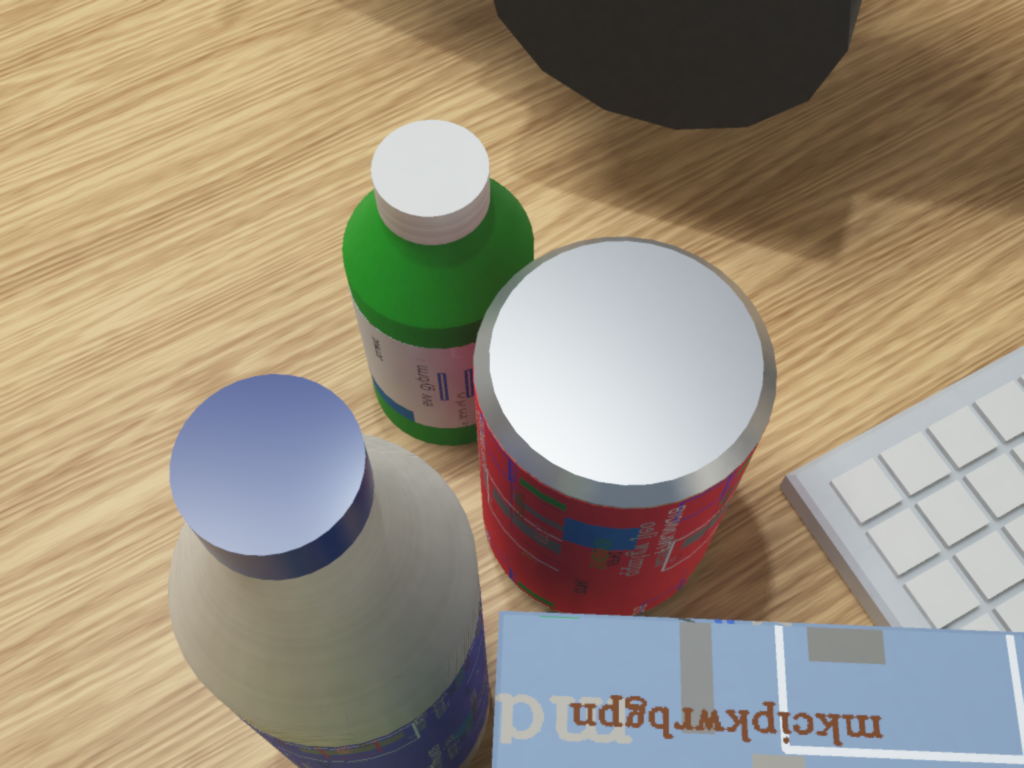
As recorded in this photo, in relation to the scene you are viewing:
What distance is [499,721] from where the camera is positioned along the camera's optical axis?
0.182 meters

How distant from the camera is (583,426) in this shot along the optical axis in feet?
0.891

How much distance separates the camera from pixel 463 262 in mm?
306

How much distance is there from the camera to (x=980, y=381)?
383mm

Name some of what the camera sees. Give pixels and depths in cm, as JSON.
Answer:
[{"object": "bottle", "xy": [331, 587], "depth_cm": 19.4}]

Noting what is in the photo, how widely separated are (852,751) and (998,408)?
22.8 cm

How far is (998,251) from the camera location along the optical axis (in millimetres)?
422

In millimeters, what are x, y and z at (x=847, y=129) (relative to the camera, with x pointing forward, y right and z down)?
(446, 129, -98)

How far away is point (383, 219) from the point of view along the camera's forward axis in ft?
0.988

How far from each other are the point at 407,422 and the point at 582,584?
0.088 metres

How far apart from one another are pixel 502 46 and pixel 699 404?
0.791 feet

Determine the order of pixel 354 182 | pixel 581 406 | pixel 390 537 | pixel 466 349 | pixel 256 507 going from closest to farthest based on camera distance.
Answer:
pixel 256 507, pixel 390 537, pixel 581 406, pixel 466 349, pixel 354 182

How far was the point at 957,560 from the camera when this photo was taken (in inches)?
13.97

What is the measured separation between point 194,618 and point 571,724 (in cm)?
7.5

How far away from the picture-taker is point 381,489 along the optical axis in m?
0.204

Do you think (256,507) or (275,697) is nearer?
(256,507)

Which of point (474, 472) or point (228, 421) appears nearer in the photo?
point (228, 421)

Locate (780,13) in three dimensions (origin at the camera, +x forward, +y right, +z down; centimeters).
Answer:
(32.1, 7.4, -10.2)
